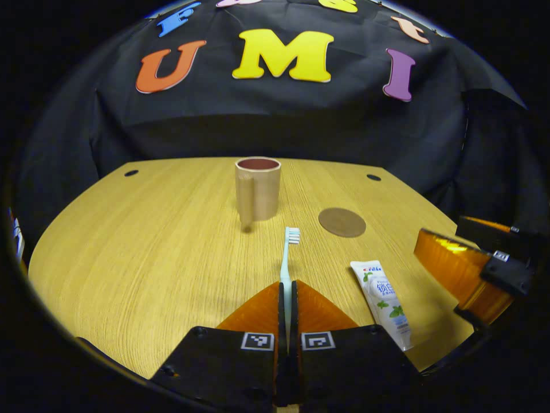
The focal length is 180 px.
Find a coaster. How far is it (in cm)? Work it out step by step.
Position in the image: (342, 222)
Edges: (318, 214), (365, 230)
Span in pixels = √((365 - 318)² + (230 - 214)²) = 50 px
Physical span ≈ 9.5 cm
Depth = focal length × physical span / span in pixels = 180 × 9.5 / 50 = 34.2 cm
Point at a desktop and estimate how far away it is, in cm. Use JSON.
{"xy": [153, 275], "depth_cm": 18.3}
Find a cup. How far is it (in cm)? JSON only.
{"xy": [258, 188], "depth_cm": 28.5}
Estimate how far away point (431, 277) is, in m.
0.218
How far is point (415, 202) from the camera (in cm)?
44.7
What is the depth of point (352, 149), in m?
0.647
